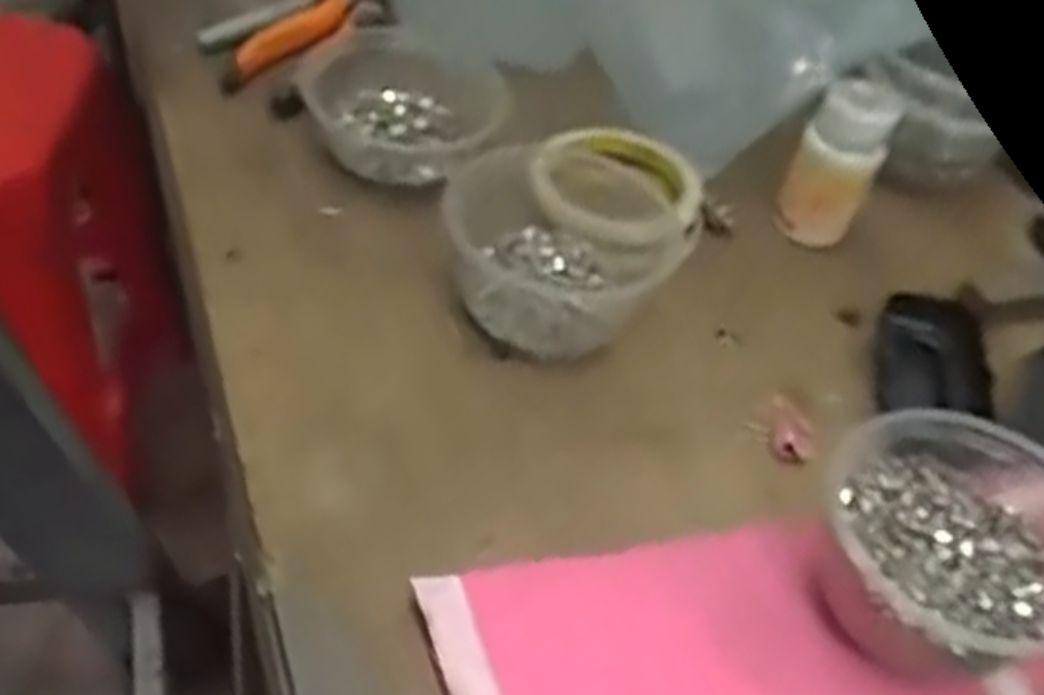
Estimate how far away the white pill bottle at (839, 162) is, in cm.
62.2
